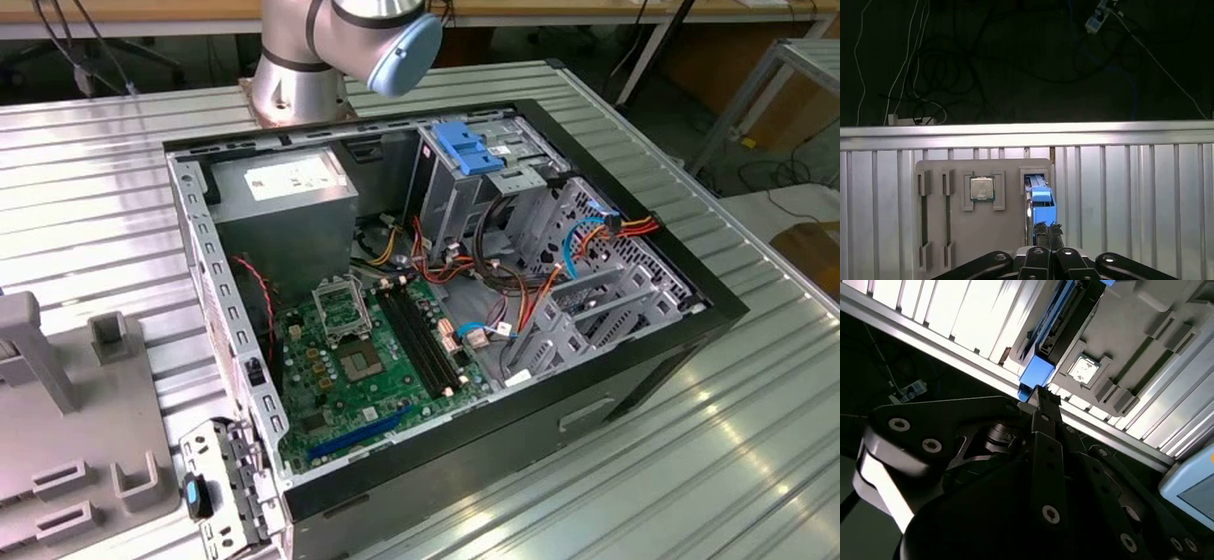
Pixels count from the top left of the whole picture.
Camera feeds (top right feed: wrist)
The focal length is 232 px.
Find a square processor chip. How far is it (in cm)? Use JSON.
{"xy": [982, 189], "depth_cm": 34.1}
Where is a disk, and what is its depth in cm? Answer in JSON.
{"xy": [1041, 195], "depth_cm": 20.1}
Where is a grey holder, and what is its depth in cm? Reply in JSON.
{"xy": [1009, 227], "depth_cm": 35.3}
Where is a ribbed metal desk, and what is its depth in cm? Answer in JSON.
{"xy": [1131, 193], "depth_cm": 36.5}
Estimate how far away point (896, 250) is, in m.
0.358
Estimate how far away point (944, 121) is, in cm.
118.6
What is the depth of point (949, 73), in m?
1.189
